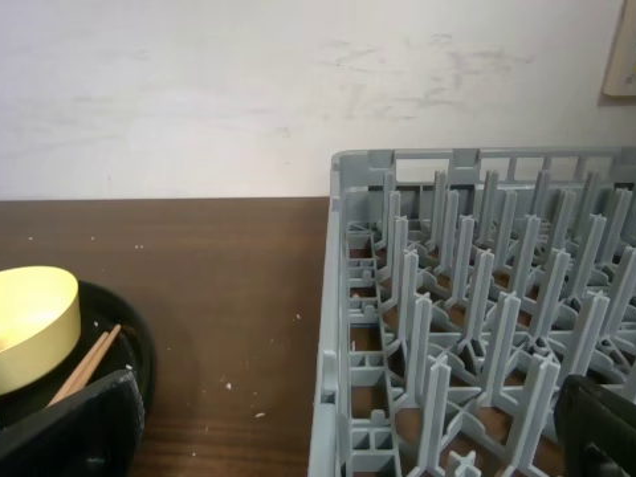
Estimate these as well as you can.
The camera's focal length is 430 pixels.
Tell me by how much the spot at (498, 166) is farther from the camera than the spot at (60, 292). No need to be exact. 12 cm.
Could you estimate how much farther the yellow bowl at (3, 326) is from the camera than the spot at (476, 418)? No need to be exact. 12 cm.
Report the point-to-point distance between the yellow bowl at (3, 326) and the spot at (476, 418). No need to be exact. 39 cm.
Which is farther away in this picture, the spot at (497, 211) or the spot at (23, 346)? The spot at (497, 211).
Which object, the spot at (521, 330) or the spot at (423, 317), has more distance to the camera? The spot at (521, 330).
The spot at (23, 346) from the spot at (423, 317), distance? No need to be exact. 27 cm.
